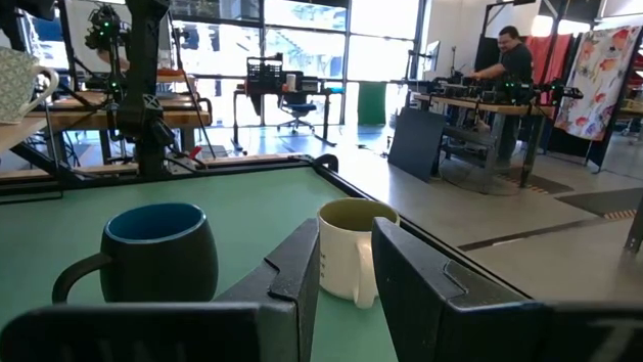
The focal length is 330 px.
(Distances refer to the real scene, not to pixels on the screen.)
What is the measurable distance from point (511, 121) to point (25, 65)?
11.468 feet

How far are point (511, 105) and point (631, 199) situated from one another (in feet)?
4.55

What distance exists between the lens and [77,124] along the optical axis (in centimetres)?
101.9

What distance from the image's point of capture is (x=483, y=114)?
10.925ft

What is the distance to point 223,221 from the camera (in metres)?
0.53

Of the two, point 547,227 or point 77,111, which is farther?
point 547,227

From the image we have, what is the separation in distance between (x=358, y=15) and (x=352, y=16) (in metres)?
0.10

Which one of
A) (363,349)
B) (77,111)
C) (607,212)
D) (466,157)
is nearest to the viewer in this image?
(363,349)

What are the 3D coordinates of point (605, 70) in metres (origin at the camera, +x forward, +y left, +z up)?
(3.244, -2.802, 1.093)

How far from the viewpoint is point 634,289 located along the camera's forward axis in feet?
5.50

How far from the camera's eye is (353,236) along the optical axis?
345 millimetres

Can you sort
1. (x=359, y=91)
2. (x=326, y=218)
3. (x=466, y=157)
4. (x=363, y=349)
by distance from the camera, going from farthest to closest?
(x=359, y=91) → (x=466, y=157) → (x=326, y=218) → (x=363, y=349)

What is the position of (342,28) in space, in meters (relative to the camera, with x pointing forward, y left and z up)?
(4.534, -0.294, 2.091)

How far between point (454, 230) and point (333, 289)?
2040mm

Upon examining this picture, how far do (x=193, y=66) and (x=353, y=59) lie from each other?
213.1 cm

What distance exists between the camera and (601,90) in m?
3.27

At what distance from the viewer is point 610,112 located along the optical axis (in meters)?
3.21

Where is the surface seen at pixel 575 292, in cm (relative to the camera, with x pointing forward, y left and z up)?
(162.8, -125.9, -55.6)

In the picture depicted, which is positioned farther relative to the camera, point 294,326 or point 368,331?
point 368,331

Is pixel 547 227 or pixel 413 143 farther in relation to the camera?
pixel 413 143

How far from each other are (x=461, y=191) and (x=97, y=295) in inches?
117.02

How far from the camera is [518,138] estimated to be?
3.47m

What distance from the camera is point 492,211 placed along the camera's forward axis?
2559 mm
